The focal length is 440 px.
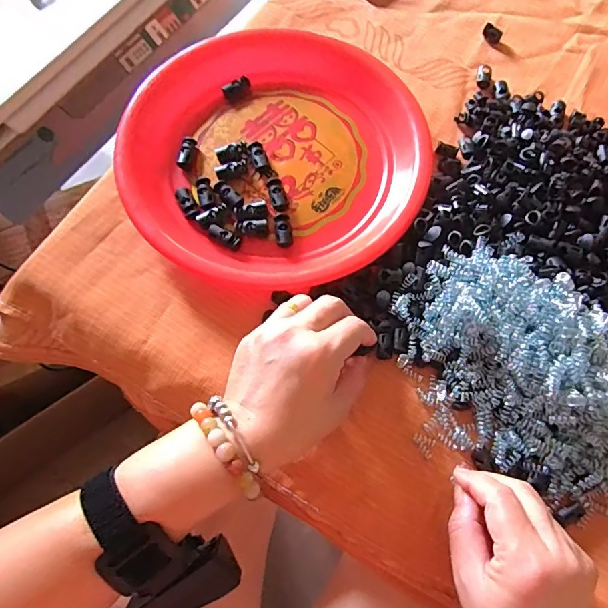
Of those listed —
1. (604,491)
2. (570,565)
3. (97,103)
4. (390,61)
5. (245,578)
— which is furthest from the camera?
(97,103)

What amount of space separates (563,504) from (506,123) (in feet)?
1.074

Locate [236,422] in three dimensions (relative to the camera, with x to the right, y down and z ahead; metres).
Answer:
(-0.039, 0.072, 0.266)

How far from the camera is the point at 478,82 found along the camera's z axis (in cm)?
43.3

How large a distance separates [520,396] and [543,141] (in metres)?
0.227

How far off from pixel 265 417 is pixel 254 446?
0.018 m

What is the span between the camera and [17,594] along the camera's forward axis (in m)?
0.230

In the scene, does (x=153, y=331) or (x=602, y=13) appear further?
(x=602, y=13)

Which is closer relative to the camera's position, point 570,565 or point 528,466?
point 570,565

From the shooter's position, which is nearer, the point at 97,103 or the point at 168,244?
the point at 168,244

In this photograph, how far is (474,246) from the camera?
330 millimetres

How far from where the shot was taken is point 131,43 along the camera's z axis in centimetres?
58.9

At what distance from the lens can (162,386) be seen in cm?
34.8

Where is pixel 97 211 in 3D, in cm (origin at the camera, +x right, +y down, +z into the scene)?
(-17.2, -7.6, 39.7)

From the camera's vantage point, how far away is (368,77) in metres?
0.422

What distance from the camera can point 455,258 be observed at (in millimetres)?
328

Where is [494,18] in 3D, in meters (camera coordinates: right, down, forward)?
(0.203, -0.300, 0.466)

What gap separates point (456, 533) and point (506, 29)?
0.487 meters

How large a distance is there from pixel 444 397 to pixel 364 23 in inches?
15.55

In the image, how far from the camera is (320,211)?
0.388 meters

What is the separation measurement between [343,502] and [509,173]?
0.295 metres

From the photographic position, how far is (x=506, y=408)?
12.00 inches

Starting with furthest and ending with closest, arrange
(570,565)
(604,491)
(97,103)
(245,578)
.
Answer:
(97,103)
(245,578)
(604,491)
(570,565)
